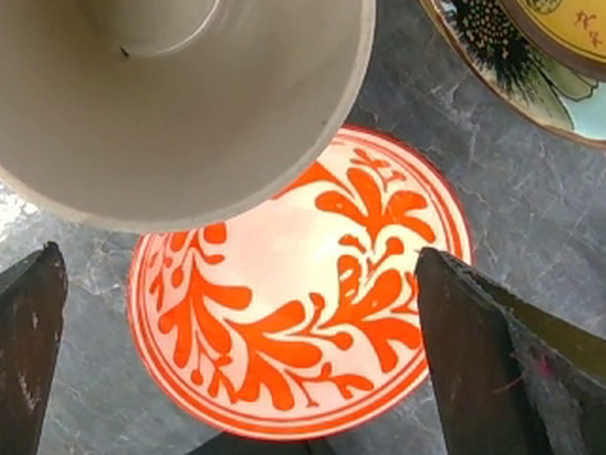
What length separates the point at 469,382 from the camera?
0.120 meters

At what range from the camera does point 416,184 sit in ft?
0.815

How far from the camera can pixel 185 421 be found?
1.066 ft

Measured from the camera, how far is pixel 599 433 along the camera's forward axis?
7.8 cm

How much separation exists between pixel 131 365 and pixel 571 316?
197 millimetres

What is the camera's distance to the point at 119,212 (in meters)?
0.150

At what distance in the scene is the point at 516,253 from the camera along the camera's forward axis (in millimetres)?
328

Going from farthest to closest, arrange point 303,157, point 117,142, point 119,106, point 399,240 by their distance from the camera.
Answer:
point 399,240, point 119,106, point 117,142, point 303,157

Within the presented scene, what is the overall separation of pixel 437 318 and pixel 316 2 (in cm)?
7.6

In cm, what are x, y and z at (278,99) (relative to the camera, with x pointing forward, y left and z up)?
(17.6, 0.6, 3.1)

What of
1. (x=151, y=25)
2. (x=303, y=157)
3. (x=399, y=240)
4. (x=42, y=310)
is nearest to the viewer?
(x=42, y=310)

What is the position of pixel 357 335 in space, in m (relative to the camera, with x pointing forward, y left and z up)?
(0.286, -0.020, -0.040)

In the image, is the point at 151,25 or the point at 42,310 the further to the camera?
the point at 151,25

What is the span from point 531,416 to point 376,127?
0.677 feet

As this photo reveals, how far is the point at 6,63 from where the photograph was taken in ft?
0.498

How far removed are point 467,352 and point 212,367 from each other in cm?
16.2

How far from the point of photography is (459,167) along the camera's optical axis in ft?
1.003

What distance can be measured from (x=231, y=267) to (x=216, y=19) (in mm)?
93

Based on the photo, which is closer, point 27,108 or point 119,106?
point 27,108

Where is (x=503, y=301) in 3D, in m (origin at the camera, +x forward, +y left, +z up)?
(0.116, -0.030, -0.011)

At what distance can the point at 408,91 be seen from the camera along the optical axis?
28.8 cm

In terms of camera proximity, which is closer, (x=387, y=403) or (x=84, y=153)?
(x=84, y=153)

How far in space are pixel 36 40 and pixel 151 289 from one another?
97mm
